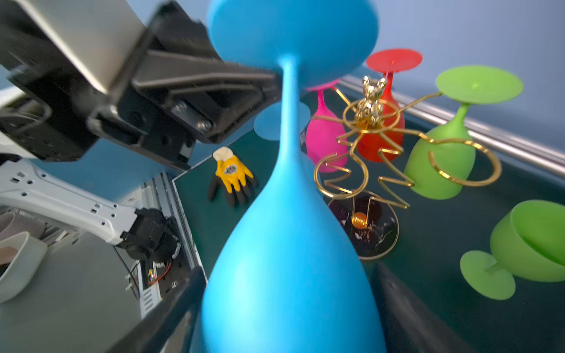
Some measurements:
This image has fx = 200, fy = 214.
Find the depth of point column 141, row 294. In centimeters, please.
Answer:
46.2cm.
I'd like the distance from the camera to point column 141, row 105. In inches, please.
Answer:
4.6in.
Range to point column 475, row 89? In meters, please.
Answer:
0.224m.
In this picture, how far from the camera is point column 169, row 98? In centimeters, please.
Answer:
11.8cm.
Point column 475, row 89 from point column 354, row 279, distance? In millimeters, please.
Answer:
272mm.
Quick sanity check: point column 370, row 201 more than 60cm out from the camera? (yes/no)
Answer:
No.
